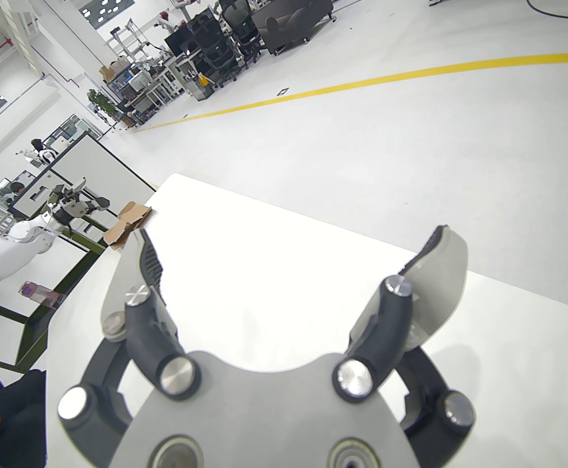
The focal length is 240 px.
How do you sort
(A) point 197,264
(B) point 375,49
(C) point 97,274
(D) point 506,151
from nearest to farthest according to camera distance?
(A) point 197,264 < (C) point 97,274 < (D) point 506,151 < (B) point 375,49

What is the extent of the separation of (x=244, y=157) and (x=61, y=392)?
1.738 metres

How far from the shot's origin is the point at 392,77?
4.997 feet

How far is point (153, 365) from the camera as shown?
62mm

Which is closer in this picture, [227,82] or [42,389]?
[42,389]

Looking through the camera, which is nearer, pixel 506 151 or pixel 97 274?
pixel 97 274

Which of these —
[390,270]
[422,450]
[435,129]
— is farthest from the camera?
[435,129]

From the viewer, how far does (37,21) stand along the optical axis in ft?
11.009

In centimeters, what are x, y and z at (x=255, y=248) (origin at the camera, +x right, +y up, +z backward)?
(-4.7, -2.2, -37.7)

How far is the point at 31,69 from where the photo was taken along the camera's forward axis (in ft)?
12.956

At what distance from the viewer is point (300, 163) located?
1.483 meters

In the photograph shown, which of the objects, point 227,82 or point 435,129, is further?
point 227,82

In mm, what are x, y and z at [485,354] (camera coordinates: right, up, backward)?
(155, -94, -180)

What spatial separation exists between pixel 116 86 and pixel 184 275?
17.735 ft

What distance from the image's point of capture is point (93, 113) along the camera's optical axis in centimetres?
455.3

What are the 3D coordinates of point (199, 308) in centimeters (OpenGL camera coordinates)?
(-13.5, -11.6, -37.2)

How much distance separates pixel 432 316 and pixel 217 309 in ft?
1.060

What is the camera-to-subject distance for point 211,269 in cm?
40.7

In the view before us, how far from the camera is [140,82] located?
3829 millimetres

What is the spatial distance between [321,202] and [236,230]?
85.9 centimetres

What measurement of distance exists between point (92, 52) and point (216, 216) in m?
6.143

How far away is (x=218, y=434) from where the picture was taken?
50 millimetres

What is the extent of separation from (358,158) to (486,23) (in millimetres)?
1428
